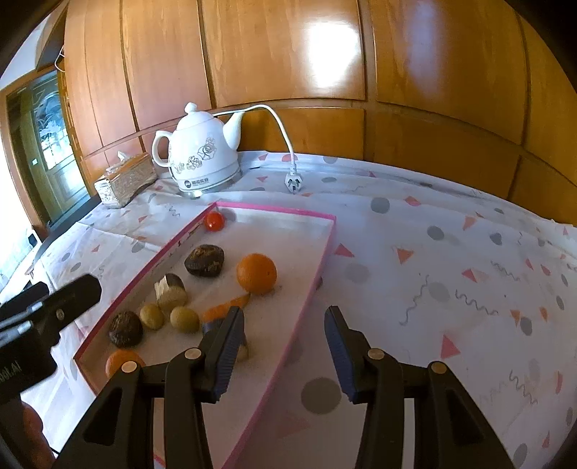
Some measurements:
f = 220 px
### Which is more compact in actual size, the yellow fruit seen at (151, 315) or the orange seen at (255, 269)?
yellow fruit

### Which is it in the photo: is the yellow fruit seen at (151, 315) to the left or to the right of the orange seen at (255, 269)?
left

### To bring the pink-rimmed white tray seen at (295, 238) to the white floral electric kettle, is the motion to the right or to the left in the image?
left

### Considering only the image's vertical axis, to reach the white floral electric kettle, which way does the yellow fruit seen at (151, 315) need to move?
up

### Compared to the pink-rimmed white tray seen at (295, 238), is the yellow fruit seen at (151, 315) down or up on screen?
down

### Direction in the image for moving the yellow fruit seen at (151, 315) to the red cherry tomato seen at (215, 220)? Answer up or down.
up

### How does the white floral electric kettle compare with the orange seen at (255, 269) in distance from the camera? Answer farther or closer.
farther

